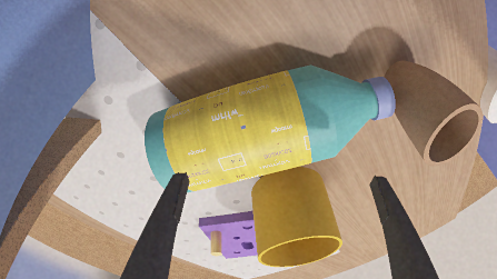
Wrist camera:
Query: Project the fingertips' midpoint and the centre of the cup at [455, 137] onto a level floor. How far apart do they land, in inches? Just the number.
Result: 5
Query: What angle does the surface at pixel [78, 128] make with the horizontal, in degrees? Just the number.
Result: 76
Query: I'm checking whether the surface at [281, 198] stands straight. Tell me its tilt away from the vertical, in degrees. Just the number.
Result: 0
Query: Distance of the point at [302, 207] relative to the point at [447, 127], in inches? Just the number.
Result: 6
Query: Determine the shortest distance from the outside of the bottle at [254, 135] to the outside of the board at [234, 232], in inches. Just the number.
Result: 5
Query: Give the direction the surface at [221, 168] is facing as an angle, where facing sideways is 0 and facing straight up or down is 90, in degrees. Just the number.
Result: 85
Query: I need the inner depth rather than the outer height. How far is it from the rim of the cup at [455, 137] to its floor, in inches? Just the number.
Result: 3
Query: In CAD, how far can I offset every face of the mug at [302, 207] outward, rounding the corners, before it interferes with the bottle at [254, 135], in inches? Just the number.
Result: 2
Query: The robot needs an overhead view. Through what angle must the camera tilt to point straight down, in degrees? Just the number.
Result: 42
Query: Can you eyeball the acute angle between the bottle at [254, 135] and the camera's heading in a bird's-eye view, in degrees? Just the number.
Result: 77
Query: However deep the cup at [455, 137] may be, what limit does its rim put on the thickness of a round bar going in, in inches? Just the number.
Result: 2
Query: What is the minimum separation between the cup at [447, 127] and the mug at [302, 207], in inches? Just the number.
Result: 4
